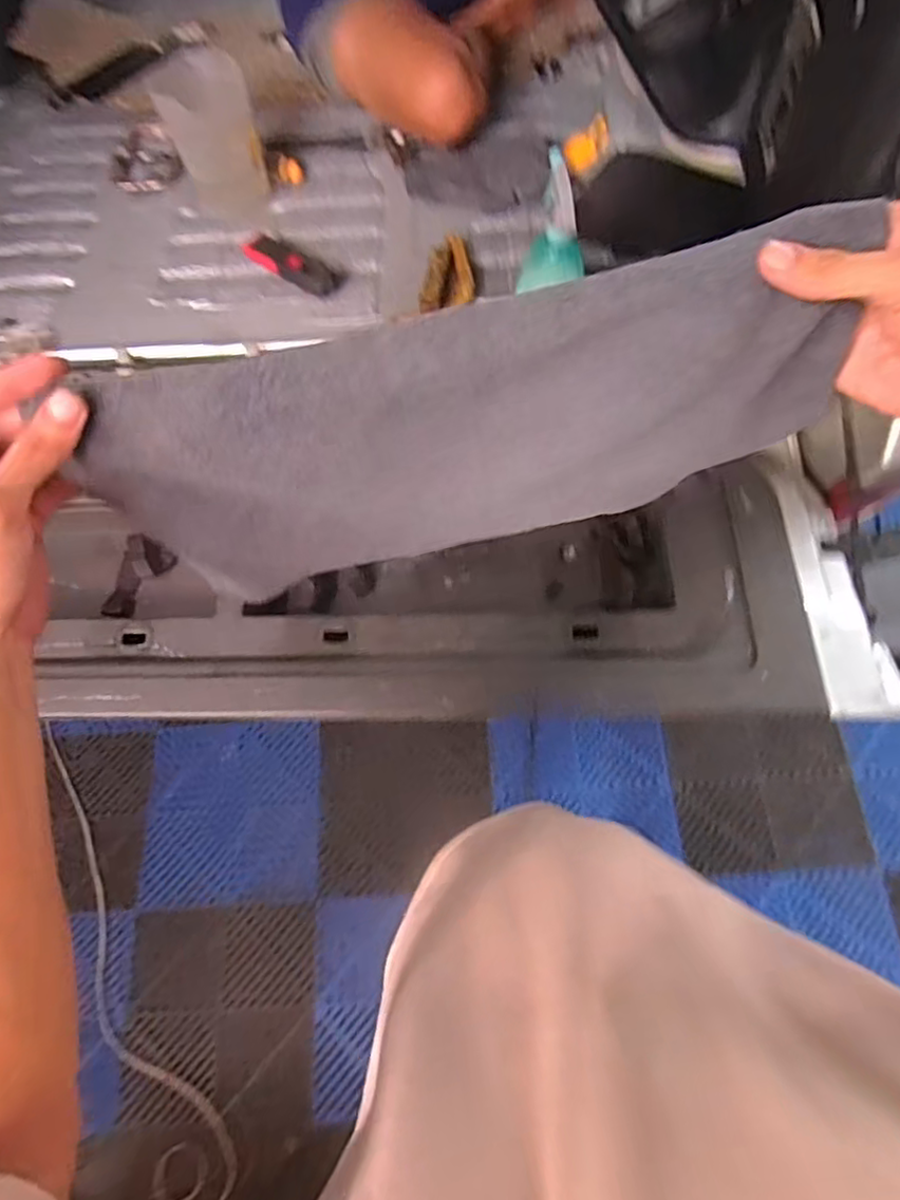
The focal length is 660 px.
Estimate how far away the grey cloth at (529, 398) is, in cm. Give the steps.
Edges: (90, 496), (860, 310)
Physical span: about 45.8 cm
Span in the image = sqrt((860 - 90)^2 + (496 - 310)^2) = 792 px
Depth = focal length * physical span / span in the image = 660 * 45.8 / 792 = 38.2 cm
